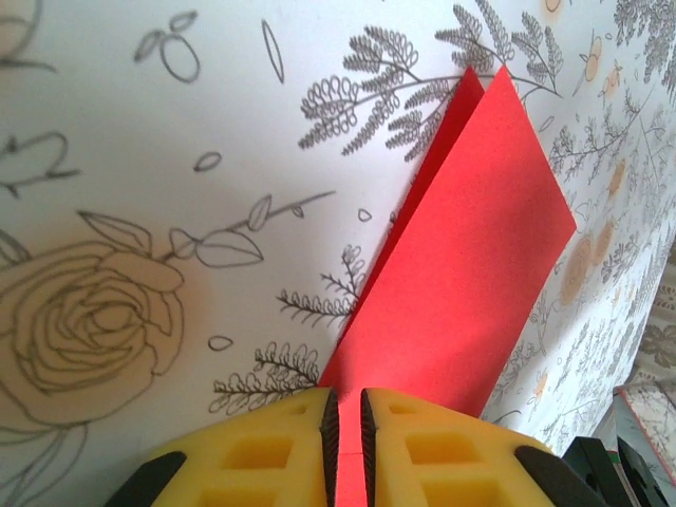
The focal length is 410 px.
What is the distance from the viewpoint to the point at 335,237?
0.081 meters

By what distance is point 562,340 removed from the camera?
9.12 inches

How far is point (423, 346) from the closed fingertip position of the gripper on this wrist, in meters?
0.030

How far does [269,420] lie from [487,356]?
97mm

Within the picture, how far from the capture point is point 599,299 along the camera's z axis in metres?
0.272

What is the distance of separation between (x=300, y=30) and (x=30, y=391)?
6.3 centimetres

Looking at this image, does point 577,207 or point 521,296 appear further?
point 577,207

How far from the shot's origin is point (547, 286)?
185 mm

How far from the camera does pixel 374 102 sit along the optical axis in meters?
0.079

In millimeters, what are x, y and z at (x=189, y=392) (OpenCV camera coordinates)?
(-25, 23, 68)

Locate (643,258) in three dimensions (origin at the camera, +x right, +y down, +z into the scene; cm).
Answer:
(25.9, 0.3, 34.9)

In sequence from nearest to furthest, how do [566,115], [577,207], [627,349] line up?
[566,115], [577,207], [627,349]

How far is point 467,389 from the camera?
0.141 metres

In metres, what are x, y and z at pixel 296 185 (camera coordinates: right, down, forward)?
(-0.008, -0.012, 0.071)

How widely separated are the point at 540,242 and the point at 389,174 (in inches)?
3.54

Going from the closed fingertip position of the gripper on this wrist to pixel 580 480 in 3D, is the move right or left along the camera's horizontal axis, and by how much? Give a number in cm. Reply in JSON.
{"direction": "right", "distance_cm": 3.1}

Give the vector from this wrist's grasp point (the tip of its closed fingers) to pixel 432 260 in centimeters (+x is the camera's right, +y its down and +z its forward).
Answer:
(2.2, -3.3, 1.2)

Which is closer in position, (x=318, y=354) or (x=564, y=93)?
(x=318, y=354)

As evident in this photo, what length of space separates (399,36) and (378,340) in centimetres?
6.6

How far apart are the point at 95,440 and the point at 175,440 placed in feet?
0.040

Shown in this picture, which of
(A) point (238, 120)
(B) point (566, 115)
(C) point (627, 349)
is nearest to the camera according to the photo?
(A) point (238, 120)

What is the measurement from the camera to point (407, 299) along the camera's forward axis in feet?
0.339

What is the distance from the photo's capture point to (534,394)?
223 millimetres

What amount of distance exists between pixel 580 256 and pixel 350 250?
17.3 cm

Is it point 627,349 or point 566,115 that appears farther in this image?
point 627,349

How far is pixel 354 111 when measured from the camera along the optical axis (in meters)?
0.076

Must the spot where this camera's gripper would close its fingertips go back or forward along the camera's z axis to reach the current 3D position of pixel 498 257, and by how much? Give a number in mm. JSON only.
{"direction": "forward", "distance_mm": 35}
